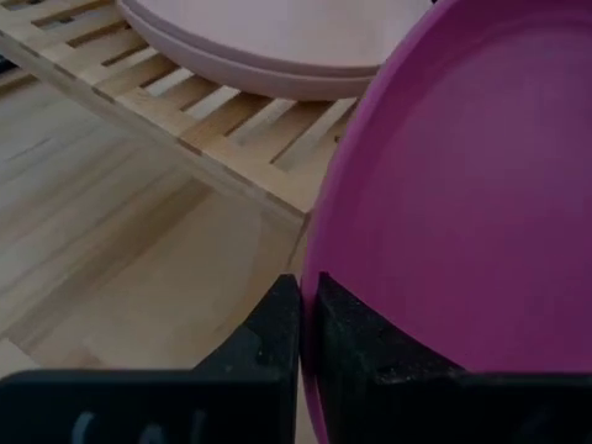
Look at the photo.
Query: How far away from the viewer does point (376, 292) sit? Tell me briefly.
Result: Maybe 131mm.
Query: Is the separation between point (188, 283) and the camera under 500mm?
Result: Yes.
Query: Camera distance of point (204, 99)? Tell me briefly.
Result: The camera is 210mm from point (204, 99).
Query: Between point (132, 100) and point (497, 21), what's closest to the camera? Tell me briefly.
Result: point (497, 21)
